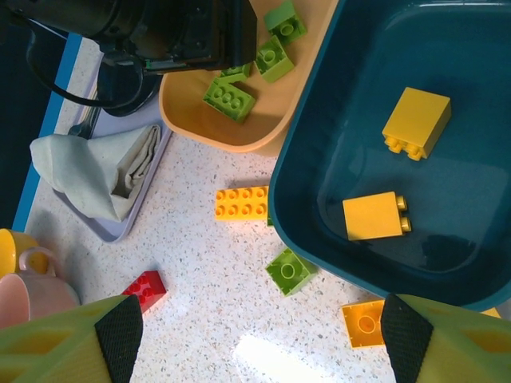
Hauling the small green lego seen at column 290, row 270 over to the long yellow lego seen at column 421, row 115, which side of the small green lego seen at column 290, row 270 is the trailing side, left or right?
left

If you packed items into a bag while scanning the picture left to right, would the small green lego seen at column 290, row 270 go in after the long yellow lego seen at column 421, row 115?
no

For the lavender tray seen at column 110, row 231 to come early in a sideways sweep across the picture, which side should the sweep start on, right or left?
left

